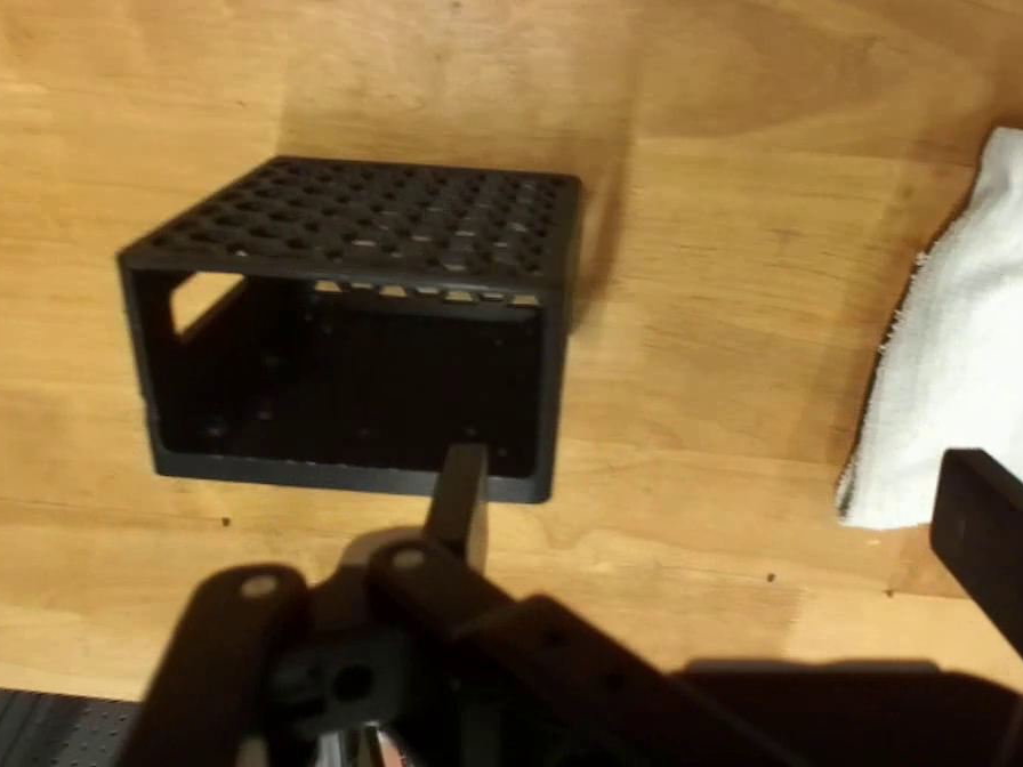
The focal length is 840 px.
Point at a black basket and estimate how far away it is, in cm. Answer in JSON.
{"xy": [372, 354], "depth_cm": 35.5}
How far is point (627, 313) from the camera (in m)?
0.392
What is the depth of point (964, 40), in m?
0.331
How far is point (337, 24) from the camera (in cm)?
34.1
